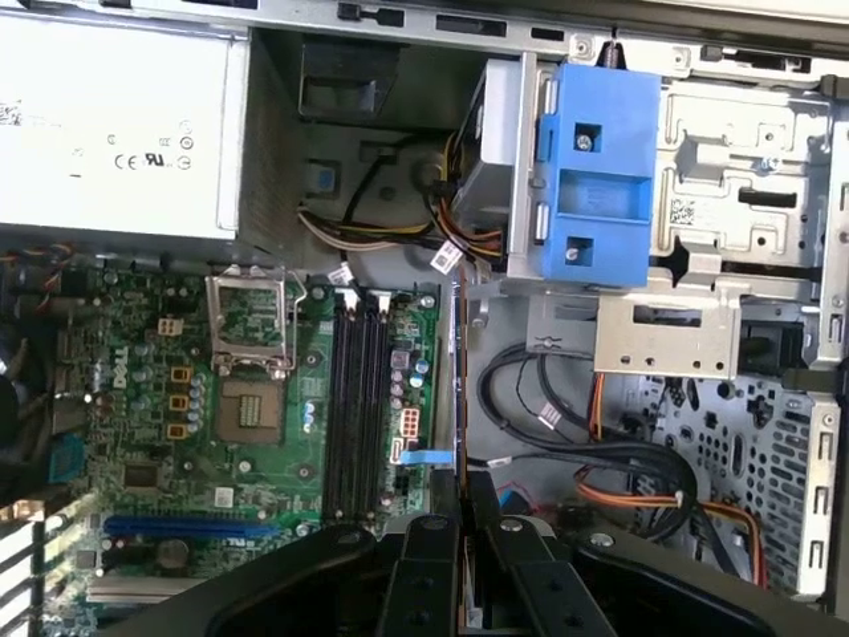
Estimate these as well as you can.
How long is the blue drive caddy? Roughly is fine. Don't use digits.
Eighty-two millimetres
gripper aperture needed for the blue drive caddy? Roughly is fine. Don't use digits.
Forty-four millimetres
